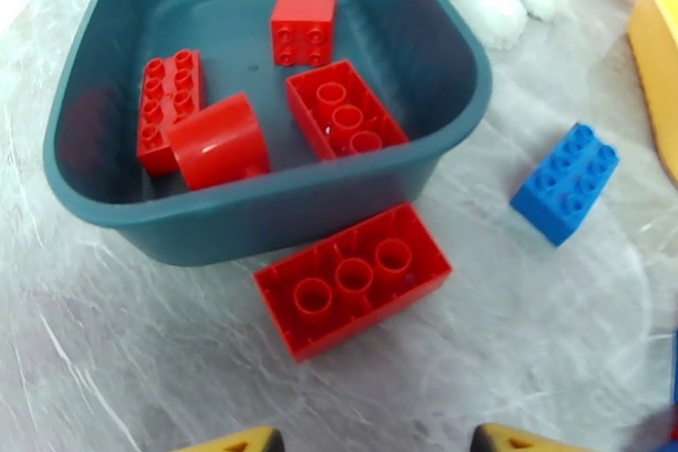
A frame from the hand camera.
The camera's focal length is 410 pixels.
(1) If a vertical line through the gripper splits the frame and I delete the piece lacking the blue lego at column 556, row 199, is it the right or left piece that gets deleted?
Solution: left
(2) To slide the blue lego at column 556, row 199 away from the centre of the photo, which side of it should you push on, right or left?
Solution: left
